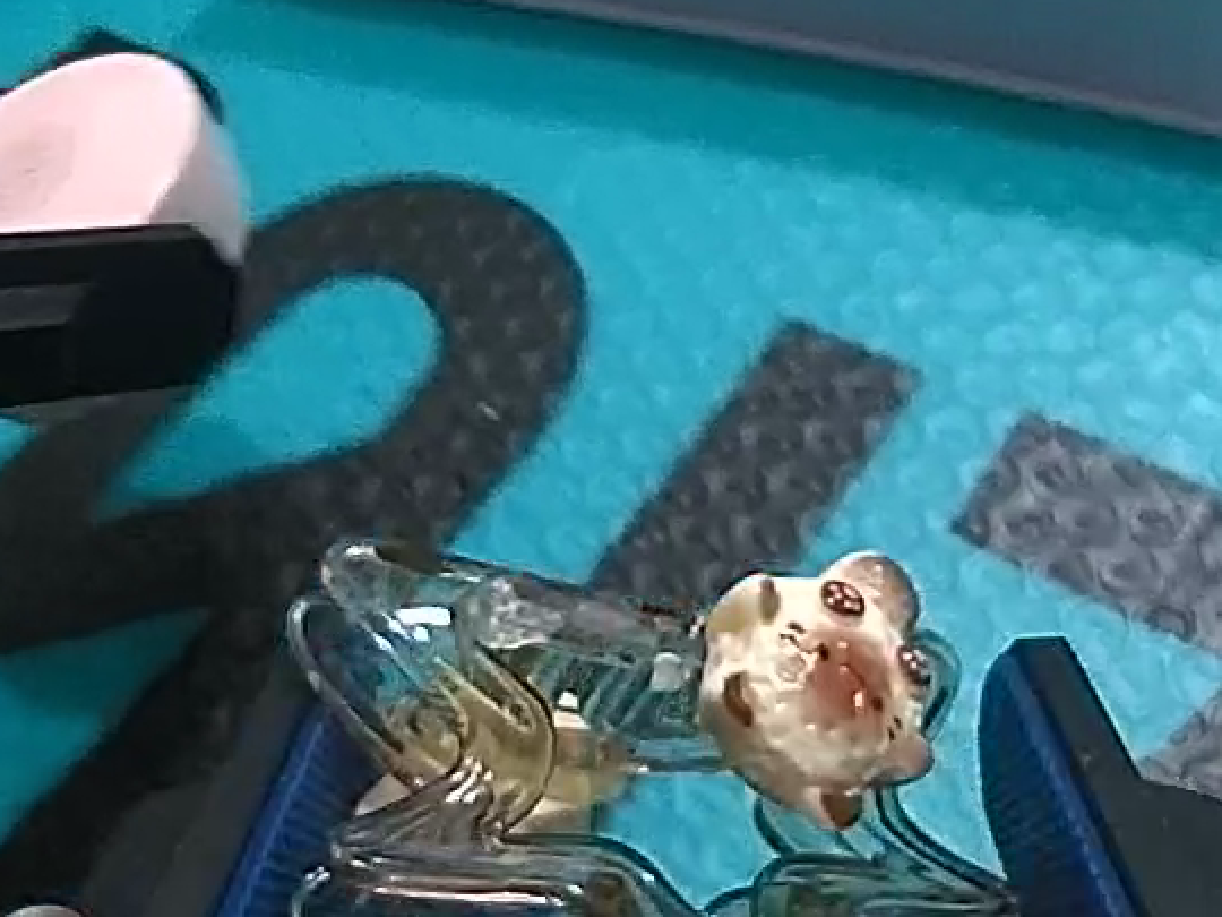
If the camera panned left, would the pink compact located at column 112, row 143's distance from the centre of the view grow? no
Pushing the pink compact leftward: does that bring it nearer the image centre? no
